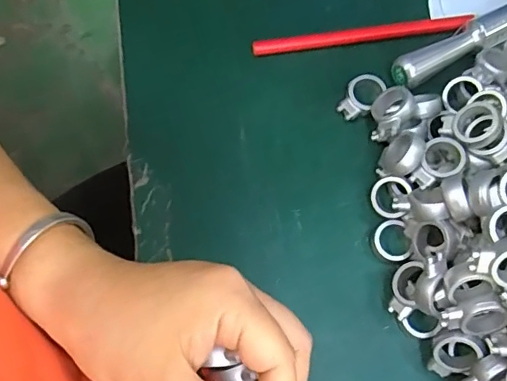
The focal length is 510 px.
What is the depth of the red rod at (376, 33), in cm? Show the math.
Edge pixels: (252, 50), (470, 20)
Actual span ≈ 14.9 cm
Span in pixels = sqrt((470 - 252)^2 + (50 - 20)^2) = 220 px
Distance = focal length * actual span / span in pixels = 510 * 14.9 / 220 = 34.5 cm
